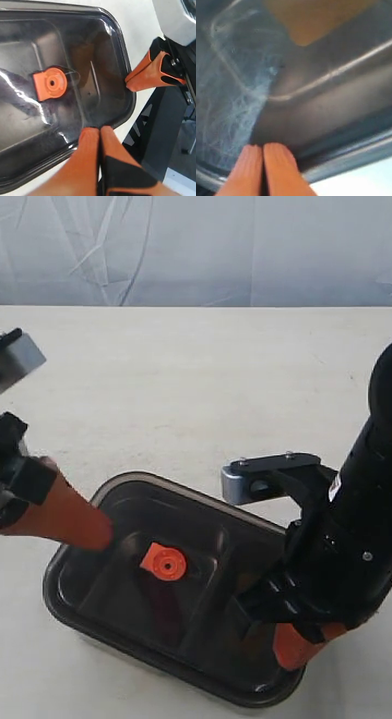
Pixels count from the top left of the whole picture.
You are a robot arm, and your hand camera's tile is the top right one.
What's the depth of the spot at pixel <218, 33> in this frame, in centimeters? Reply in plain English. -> Measured from the camera, the spot at pixel <218, 33> is 18.4 centimeters away.
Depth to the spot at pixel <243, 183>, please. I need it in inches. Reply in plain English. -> The camera is separated from the spot at pixel <243, 183> by 3.5 inches.
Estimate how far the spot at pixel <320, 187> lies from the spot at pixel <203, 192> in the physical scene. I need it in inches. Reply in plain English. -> The distance from the spot at pixel <203, 192> to the spot at pixel <320, 187> is 7.8 inches.
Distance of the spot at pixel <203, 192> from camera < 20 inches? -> Yes
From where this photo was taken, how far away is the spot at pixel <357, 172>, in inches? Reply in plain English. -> Looking through the camera, the spot at pixel <357, 172> is about 7.7 inches away.
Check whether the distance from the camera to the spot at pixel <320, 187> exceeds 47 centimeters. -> No
